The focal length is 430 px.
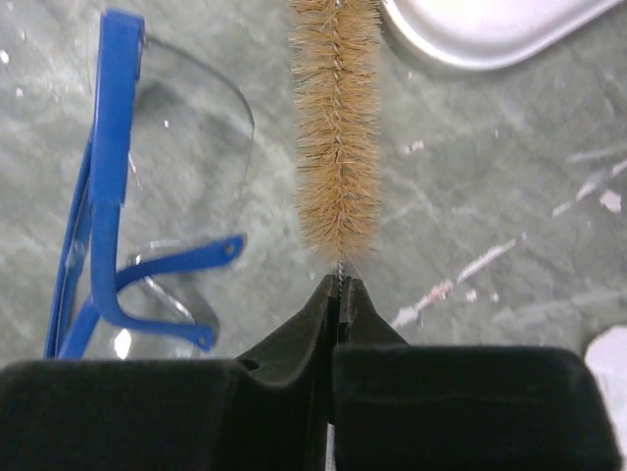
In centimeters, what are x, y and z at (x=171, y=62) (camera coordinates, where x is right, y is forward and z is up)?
(-4.5, 14.1, 5.5)

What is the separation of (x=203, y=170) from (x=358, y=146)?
0.174ft

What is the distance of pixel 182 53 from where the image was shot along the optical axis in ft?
0.460

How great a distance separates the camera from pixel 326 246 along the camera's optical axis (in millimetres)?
151

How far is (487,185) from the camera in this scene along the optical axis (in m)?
0.142

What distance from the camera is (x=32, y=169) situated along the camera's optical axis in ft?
0.503

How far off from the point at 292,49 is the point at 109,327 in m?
0.119

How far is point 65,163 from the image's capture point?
152 mm

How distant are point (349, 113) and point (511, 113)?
55 millimetres

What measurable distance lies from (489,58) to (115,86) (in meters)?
0.102

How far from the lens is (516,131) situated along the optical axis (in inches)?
5.41

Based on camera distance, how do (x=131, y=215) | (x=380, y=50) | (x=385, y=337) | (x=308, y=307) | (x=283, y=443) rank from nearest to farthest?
(x=283, y=443) < (x=385, y=337) < (x=308, y=307) < (x=380, y=50) < (x=131, y=215)

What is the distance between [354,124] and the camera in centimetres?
13.9

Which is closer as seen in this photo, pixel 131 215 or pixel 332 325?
pixel 332 325

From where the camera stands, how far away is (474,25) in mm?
120

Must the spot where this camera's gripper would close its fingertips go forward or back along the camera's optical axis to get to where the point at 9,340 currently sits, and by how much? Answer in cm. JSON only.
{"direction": "forward", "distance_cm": 2.1}

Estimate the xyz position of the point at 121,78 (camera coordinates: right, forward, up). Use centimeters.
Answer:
(-4.3, 10.2, 3.6)

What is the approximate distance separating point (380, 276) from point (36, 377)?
0.126m

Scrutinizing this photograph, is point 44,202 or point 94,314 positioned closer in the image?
point 94,314

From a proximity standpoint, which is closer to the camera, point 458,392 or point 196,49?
point 458,392

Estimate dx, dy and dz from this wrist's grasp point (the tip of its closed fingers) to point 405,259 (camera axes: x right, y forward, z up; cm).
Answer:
(2.2, 0.2, 0.9)

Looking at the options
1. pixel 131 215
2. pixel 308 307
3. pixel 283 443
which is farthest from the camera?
pixel 131 215

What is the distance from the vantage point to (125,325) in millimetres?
136

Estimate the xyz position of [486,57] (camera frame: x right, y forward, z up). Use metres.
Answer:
(0.052, 0.122, 0.054)

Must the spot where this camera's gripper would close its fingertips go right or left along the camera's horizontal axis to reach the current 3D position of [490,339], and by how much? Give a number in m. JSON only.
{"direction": "right", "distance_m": 0.056}

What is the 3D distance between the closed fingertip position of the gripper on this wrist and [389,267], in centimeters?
1.8

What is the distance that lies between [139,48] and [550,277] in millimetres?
147
